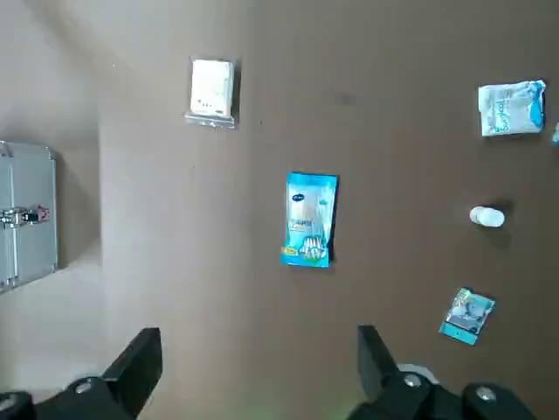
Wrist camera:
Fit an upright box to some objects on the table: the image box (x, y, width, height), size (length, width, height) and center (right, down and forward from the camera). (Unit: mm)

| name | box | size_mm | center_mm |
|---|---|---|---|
| white packet | [184, 59, 54, 70] | [117, 97, 19] | [-125, -216, 628] |

